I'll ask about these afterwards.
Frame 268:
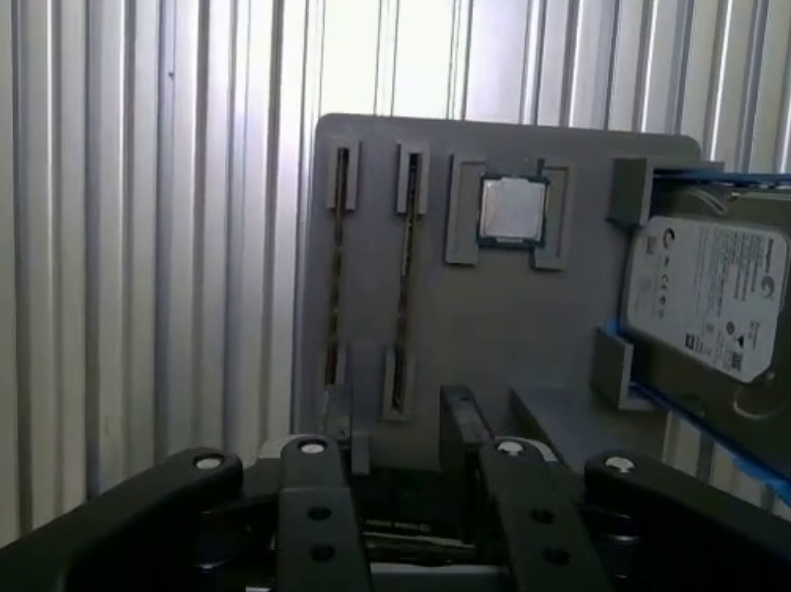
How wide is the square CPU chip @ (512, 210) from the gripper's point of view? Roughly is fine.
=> About 3 centimeters.
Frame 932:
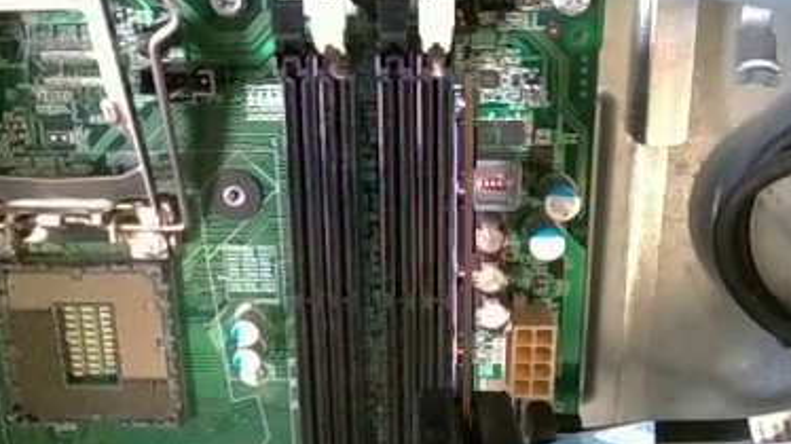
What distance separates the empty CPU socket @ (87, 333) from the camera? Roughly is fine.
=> About 20 centimeters.
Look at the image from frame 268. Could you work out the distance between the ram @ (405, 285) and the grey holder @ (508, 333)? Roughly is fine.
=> About 6 centimeters.
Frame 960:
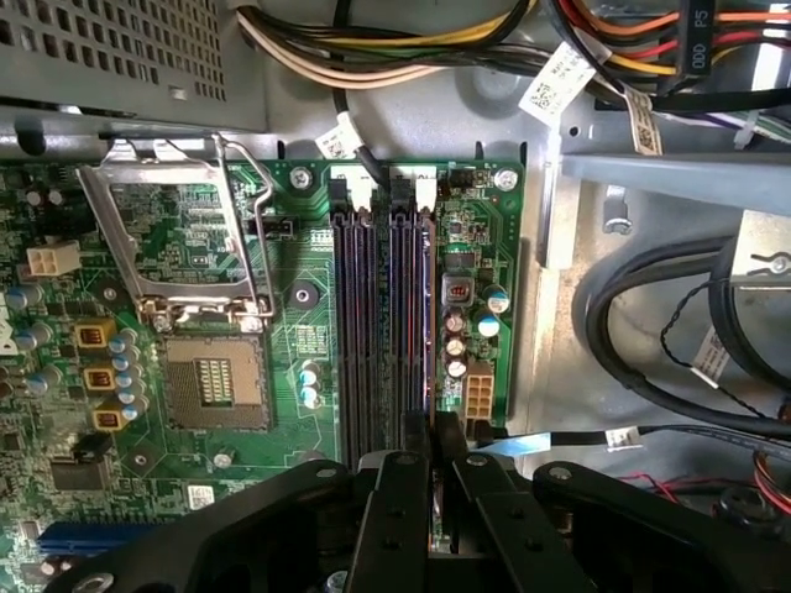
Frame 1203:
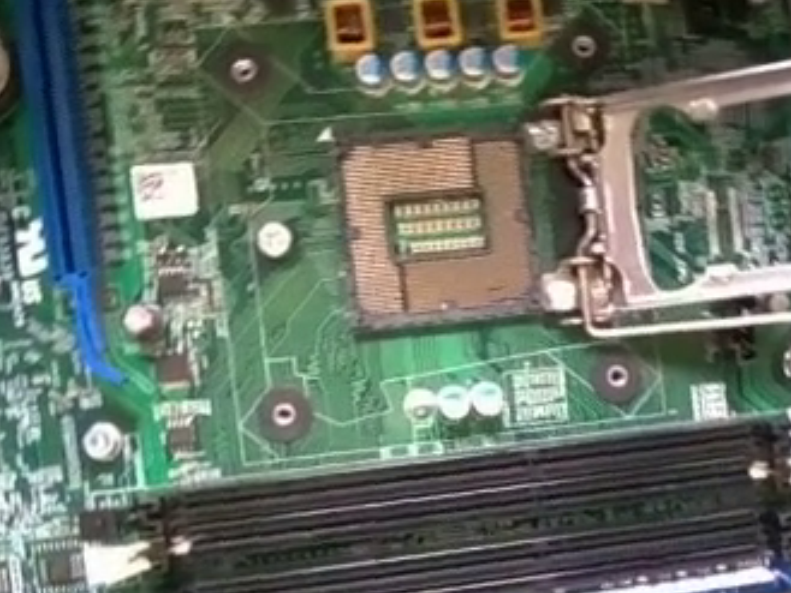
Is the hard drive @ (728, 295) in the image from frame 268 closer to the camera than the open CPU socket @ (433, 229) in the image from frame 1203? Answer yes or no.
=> No.
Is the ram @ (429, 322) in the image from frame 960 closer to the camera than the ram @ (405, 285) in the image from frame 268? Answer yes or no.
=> Yes.
